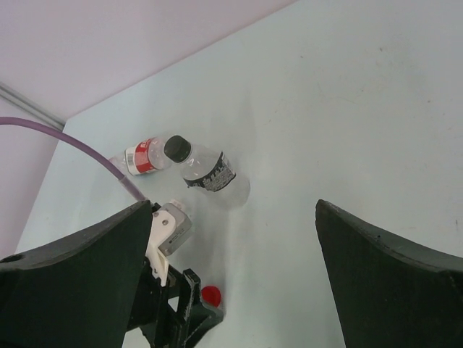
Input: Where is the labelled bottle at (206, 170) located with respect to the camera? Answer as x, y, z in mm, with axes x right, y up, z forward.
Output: (-35, 6, 357)
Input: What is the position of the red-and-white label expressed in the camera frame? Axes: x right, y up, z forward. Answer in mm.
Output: (-189, 21, 559)
